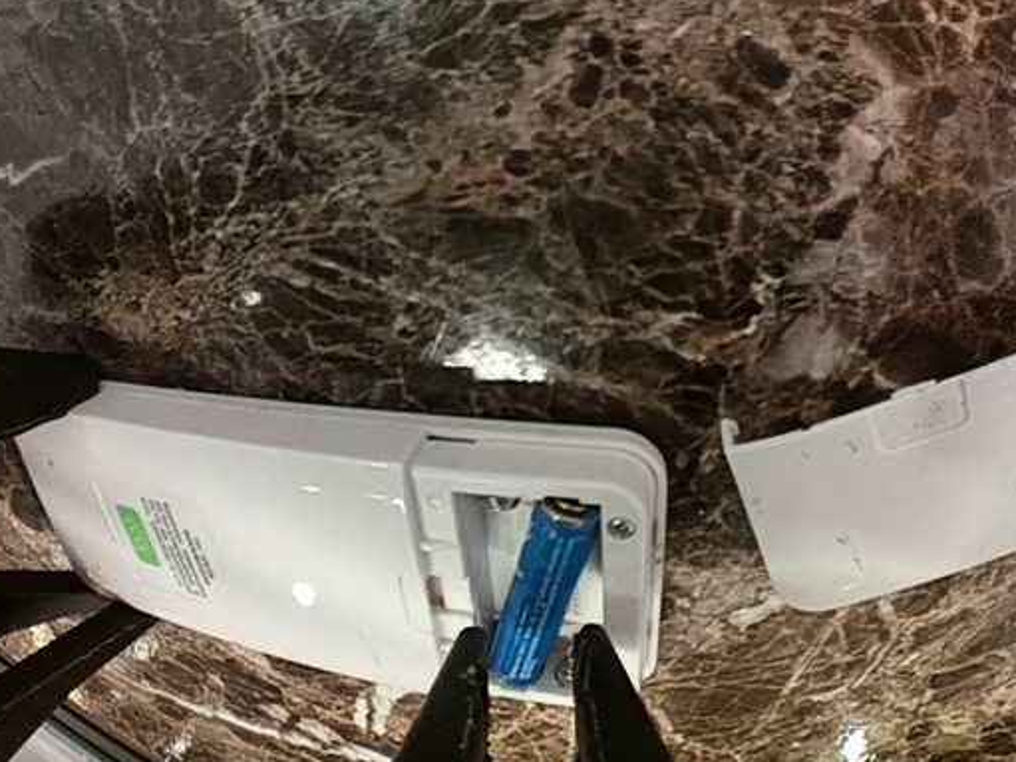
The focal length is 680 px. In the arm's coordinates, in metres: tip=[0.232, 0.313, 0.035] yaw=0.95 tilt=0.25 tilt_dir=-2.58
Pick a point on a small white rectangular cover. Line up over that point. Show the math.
Small white rectangular cover: pixel (911, 490)
Where the gripper would land: (559, 560)
Error right in the image: about 0.052 m
Error up in the image: about 0.027 m
Image right, in the arm's axes = (cos(yaw), sin(yaw)) = (cos(0.95), sin(0.95)) = (0.582, 0.813)
Image up, in the arm's axes = (-sin(yaw), cos(yaw)) = (-0.813, 0.582)
Move = error right * image right + error up * image up = 0.052 * (0.582, 0.813) + 0.027 * (-0.813, 0.582) = (0.008, 0.058) m
Goal = tip + move = (0.232, 0.313) + (0.008, 0.058) = (0.240, 0.371) m
Length of the move = sqrt(0.008^2 + 0.058^2) = 0.059 m
Lined up to begin with (within 0.02 m)? 0.059 >= 0.02, so no
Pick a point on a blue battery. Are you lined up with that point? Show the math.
Blue battery: pixel (561, 536)
Where the gripper would land: (559, 560)
Error right in the image: about 0.003 m
Error up in the image: about 0.018 m
Image right, in the arm's axes = (cos(yaw), sin(yaw)) = (cos(0.95), sin(0.95)) = (0.582, 0.813)
Image up, in the arm's axes = (-sin(yaw), cos(yaw)) = (-0.813, 0.582)
Move = error right * image right + error up * image up = 0.003 * (0.582, 0.813) + 0.018 * (-0.813, 0.582) = (-0.013, 0.013) m
Goal = tip + move = (0.232, 0.313) + (-0.013, 0.013) = (0.219, 0.326) m
Length of the move = sqrt((-0.013)^2 + 0.013^2) = 0.018 m
Lined up (within 0.02 m)? 0.018 < 0.02, so yes
